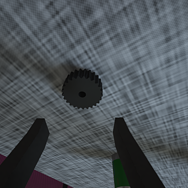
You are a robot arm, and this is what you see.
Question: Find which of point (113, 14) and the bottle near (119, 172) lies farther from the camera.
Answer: The bottle near (119, 172).

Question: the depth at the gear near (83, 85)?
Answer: Somewhere near 14.5 cm.

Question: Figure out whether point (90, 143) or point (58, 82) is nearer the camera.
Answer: Pretty sure it's point (58, 82).

